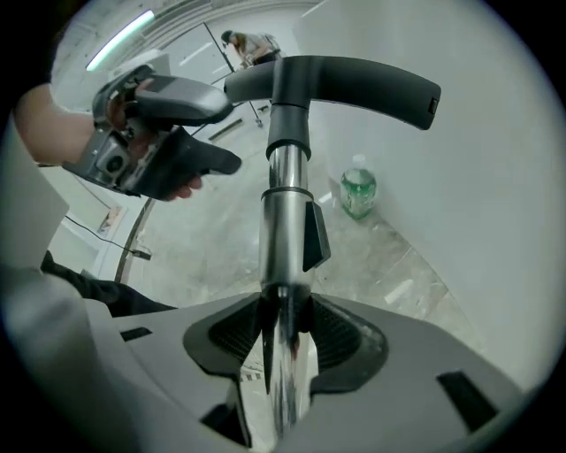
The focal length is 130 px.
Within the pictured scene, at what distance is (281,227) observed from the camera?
9.7 centimetres

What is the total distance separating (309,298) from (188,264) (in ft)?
2.52

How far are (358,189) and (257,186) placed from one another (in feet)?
1.94

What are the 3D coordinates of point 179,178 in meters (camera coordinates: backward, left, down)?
(-0.113, 0.111, -0.051)

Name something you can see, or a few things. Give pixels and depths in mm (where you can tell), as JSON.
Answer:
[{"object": "metal wand", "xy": [283, 265], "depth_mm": 95}, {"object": "nozzle", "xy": [335, 80]}]

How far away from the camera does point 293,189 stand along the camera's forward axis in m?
0.10

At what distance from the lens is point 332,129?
370mm

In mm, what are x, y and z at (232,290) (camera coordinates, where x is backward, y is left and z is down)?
(-461, 204, 242)

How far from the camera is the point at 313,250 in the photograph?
0.314 feet

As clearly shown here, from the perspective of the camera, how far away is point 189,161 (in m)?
0.11

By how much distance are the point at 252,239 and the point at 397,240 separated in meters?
0.53

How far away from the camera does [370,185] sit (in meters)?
0.31

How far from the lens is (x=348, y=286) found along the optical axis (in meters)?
0.34

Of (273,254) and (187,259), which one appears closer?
(273,254)

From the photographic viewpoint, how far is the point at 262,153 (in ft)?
3.45

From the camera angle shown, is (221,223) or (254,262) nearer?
(254,262)

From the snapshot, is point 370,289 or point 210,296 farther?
point 210,296

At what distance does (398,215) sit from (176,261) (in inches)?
42.53
